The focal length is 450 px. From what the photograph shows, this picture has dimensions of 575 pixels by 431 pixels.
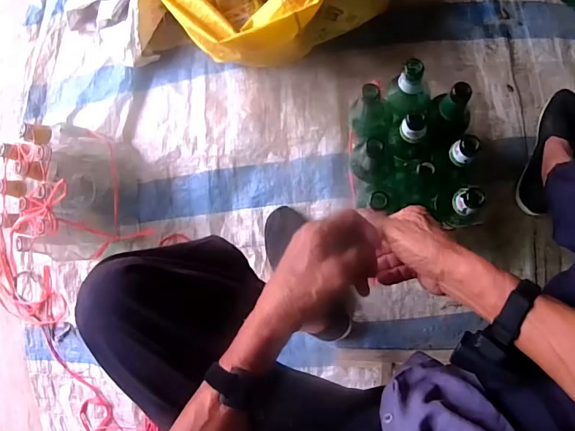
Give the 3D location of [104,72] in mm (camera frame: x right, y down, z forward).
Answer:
(-440, -341, 972)

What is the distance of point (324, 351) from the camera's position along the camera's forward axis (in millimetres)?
808

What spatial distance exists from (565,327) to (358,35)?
0.701m

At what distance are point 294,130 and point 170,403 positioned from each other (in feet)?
1.925

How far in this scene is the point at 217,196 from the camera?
882 millimetres

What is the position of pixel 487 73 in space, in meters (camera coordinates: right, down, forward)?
(0.381, -0.283, 0.785)

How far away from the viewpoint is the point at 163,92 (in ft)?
3.065

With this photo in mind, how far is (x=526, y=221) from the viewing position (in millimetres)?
755

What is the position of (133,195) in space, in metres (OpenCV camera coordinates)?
(-0.324, -0.043, 0.912)

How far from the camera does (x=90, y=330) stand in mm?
408

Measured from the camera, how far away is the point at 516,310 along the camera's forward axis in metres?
0.357

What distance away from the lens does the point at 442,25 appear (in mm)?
807

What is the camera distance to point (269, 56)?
0.687 m

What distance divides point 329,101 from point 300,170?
0.144 m

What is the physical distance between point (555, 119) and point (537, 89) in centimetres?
9.4

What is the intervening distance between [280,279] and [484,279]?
18.7 cm

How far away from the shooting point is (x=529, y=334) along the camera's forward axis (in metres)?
0.347
